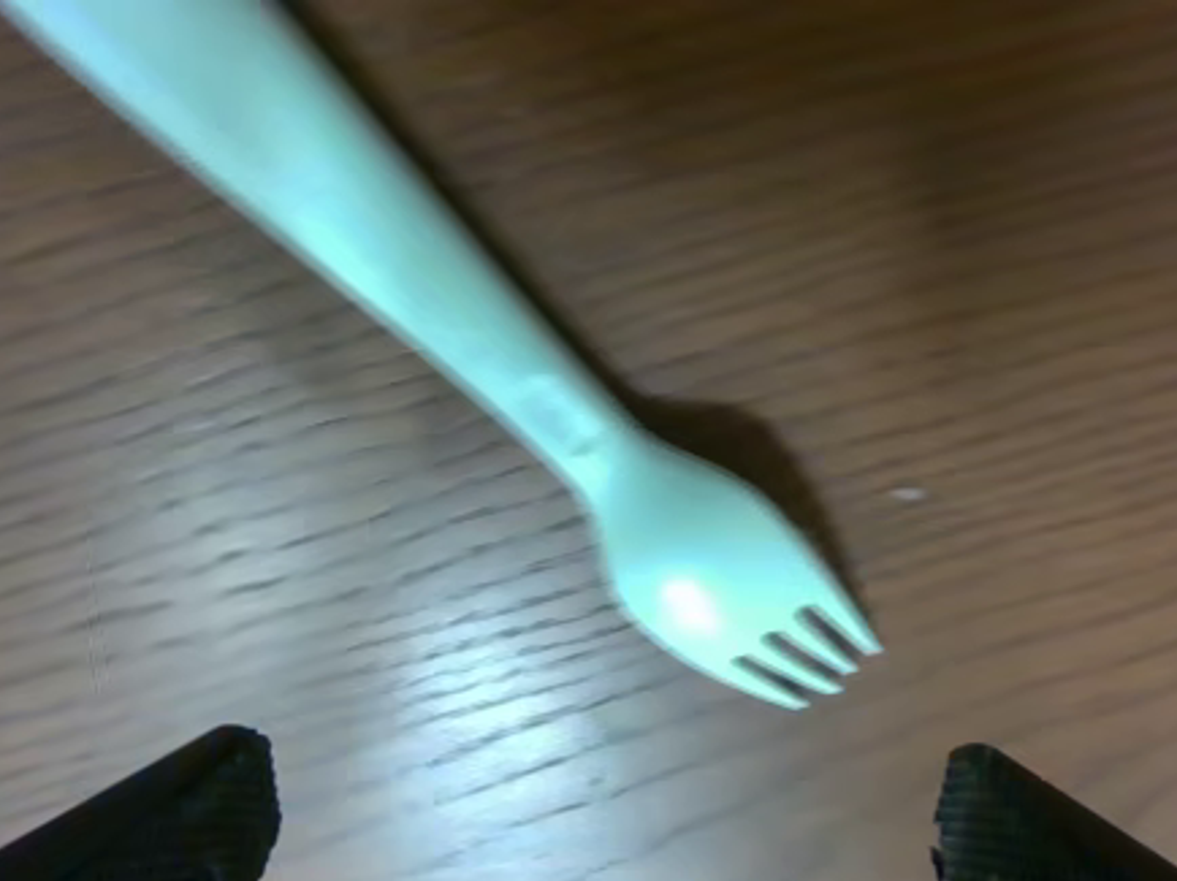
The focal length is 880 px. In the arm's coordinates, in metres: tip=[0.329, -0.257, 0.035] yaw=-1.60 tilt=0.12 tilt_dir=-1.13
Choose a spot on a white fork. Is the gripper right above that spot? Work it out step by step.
White fork: at (207, 69)
Where the gripper would land: (568, 596)
Error right in the image ≈ -0.041 m
Error up in the image ≈ 0.074 m
Image right, in the arm's axes = (cos(yaw), sin(yaw)) = (cos(-1.60), sin(-1.60)) = (-0.029, -1.000)
Image up, in the arm's axes = (-sin(yaw), cos(yaw)) = (1.000, -0.029)
Move = error right × image right + error up × image up = -0.041 × (-0.029, -1.000) + 0.074 × (1.000, -0.029) = (0.075, 0.039) m
Target = tip + move = (0.329, -0.257) + (0.075, 0.039) = (0.404, -0.218) m
Length of the move = √(0.075² + 0.039²) = 0.085 m
Lined up (within 0.02 m)? 0.085 ≥ 0.02, so no
